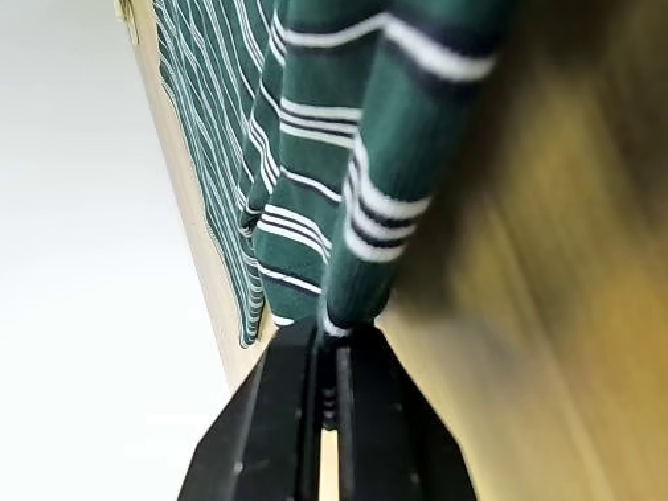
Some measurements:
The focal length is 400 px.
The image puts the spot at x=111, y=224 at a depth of 626 mm.
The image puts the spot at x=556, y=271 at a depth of 71 mm.
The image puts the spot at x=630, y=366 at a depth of 65 mm.
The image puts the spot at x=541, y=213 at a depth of 71 mm.
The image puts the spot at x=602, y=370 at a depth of 69 mm.
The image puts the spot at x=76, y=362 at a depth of 550 mm.
